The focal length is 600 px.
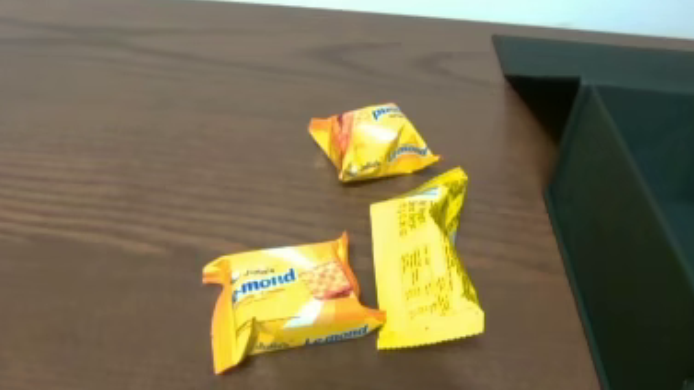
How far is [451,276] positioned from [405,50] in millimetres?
308

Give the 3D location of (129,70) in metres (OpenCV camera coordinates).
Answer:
(-0.174, -0.099, 0.484)

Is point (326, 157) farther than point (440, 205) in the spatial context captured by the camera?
Yes

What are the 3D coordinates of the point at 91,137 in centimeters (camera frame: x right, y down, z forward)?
(-17.5, -3.9, 41.0)

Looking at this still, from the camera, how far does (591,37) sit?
0.581 m

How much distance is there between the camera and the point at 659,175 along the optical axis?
14.71 inches

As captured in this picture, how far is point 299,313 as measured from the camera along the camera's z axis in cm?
27.1

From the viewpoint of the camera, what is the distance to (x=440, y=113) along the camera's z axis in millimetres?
460

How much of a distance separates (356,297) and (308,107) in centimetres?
21.0

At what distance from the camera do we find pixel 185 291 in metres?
0.307

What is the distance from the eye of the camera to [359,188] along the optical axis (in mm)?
380

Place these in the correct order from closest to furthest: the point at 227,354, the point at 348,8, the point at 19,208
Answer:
the point at 227,354, the point at 19,208, the point at 348,8

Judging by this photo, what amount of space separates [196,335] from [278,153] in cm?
15.7

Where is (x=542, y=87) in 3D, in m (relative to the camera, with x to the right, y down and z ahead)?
(0.162, -0.089, 0.499)

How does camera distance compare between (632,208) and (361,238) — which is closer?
(632,208)

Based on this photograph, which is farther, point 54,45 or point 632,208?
point 54,45

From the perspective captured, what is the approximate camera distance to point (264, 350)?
27.9 centimetres

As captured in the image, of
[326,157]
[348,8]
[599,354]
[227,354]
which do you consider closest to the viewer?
[227,354]

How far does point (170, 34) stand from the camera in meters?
0.538

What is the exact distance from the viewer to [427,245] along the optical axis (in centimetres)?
29.2

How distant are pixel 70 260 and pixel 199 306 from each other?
3.15 inches

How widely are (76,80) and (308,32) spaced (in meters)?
0.206
